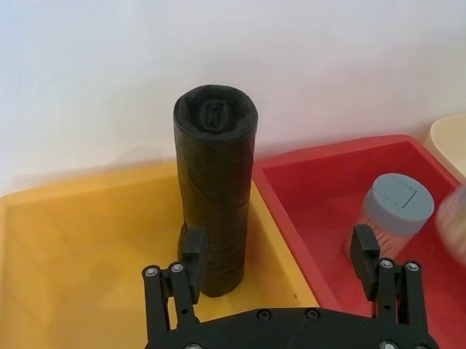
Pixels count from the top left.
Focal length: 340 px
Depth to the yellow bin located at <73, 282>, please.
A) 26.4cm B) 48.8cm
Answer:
A) 26.4cm
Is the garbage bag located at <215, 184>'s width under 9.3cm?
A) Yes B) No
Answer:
A) Yes
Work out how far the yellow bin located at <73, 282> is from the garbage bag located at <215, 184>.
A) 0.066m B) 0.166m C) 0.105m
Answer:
B) 0.166m
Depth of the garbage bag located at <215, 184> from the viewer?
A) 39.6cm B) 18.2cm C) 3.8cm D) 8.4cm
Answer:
B) 18.2cm
